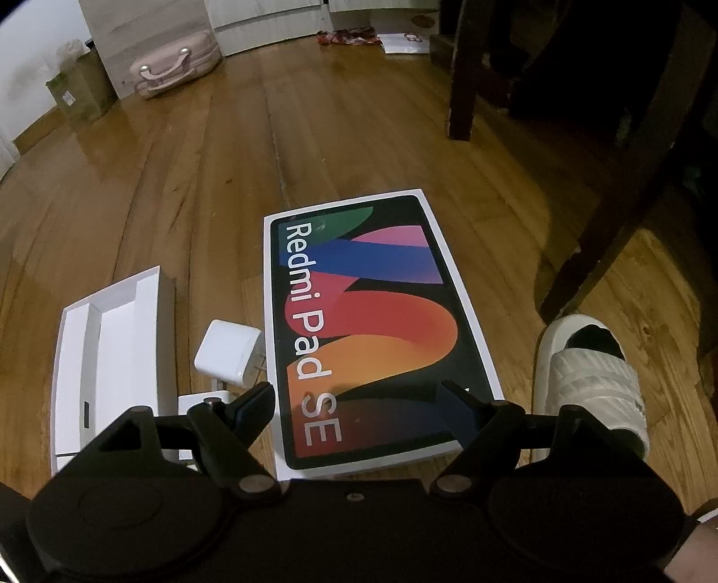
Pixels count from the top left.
### Compared with the spot at pixel [360, 454], is the spot at pixel [225, 395] farther from the camera? Yes or no?
Yes.

### Compared with the spot at pixel [320, 52], is the spot at pixel [339, 321] farther from the camera? Yes or no?
No.

### Compared with the spot at pixel [569, 289], is the spot at pixel [183, 67] farther from the camera? Yes or no?
Yes.

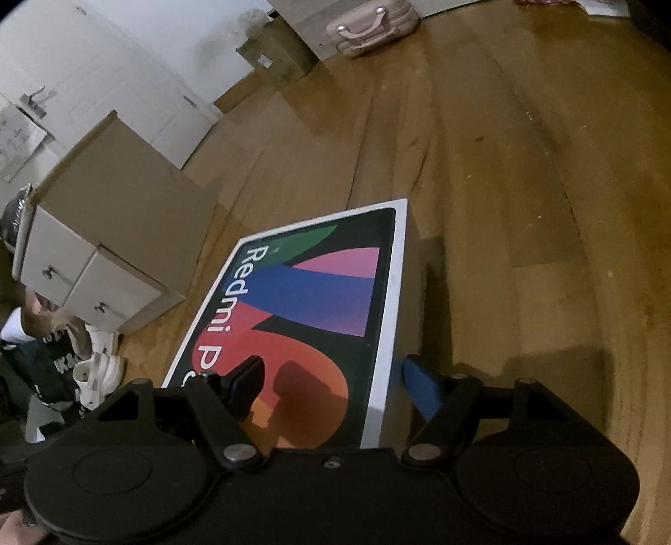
### Compared with the spot at pixel [88, 399], is the spot at pixel [557, 344] farther from the camera? Yes or no?
No.

### Compared with the spot at pixel [317, 531], is the spot at pixel [487, 364] farther from the camera? Yes or no?
Yes.

### Compared with the spot at pixel [518, 324], is the spot at pixel [456, 494] farther from the camera? Yes or no?
No.

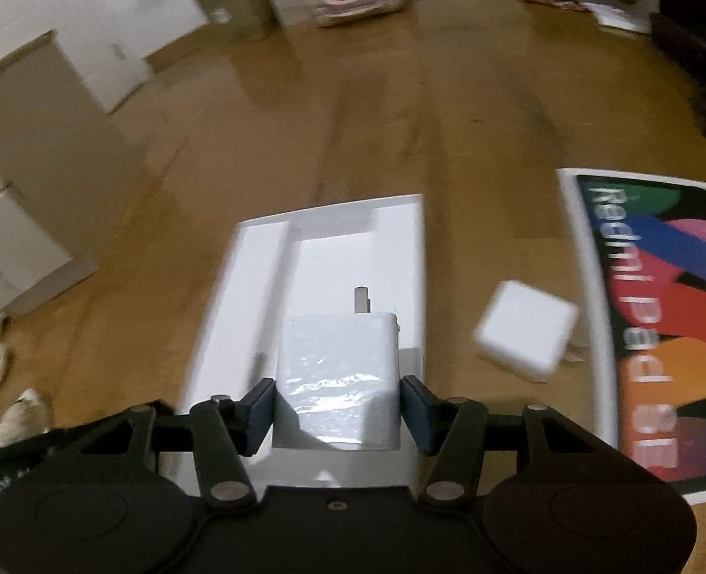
### Compared with the spot at pixel [472, 126], is the spot at pixel [465, 191] farther from the camera? Yes or no?
No.

### Compared with the spot at pixel [295, 174], is the spot at pixel [129, 23] farther from the camera? Yes or no?
Yes.

### Compared with the spot at pixel [329, 377], is the spot at pixel [365, 77] farther from the camera? Yes or no?
Yes.

